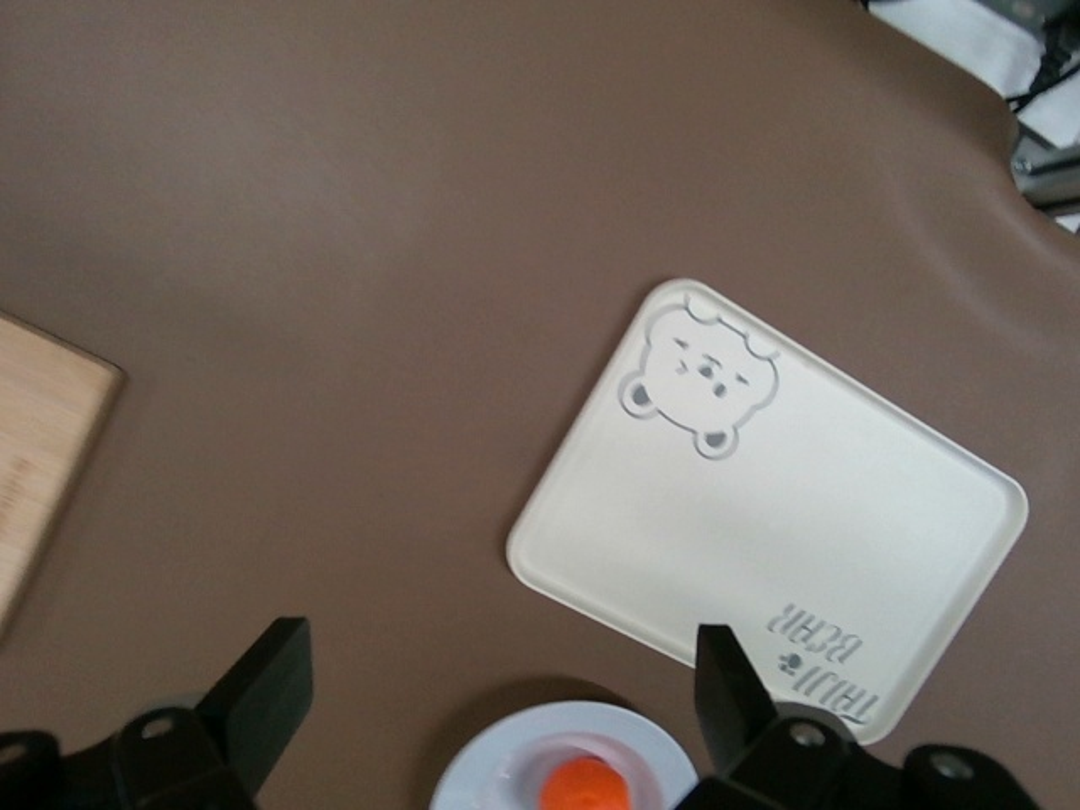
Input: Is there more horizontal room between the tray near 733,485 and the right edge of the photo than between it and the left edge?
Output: no
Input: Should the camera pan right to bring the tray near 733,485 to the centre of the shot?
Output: yes
